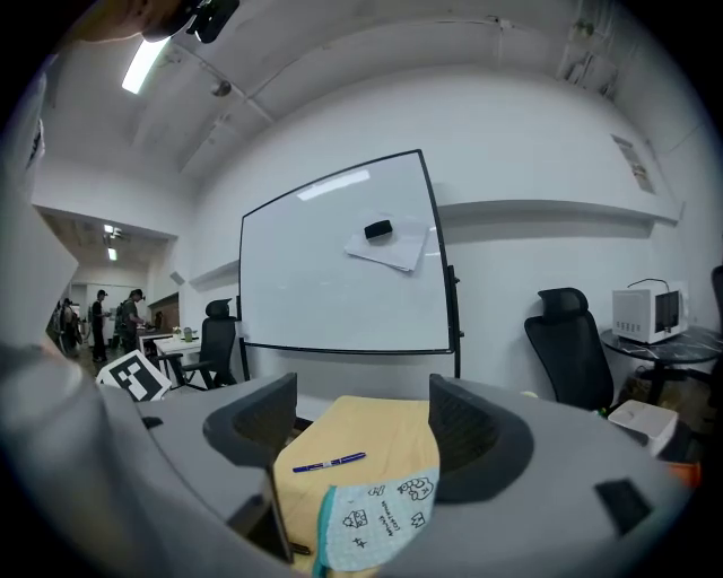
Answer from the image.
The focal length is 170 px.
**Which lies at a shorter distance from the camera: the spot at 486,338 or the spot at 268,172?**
spot at 486,338

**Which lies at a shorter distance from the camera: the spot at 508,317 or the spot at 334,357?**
spot at 508,317

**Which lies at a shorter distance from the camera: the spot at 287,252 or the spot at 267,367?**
spot at 287,252

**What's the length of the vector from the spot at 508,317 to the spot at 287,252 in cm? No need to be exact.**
122

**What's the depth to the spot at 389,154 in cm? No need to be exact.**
82

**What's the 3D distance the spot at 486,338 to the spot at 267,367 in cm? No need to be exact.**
157

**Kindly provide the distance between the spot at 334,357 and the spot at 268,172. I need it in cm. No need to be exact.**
158

